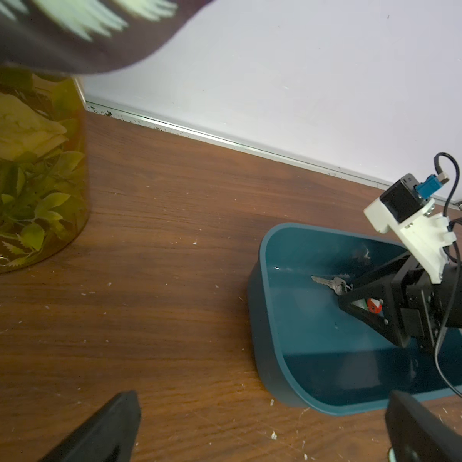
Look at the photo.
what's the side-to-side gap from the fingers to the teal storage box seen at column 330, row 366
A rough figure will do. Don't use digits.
Right eight centimetres

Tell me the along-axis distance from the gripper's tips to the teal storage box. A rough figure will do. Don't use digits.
Thirteen centimetres

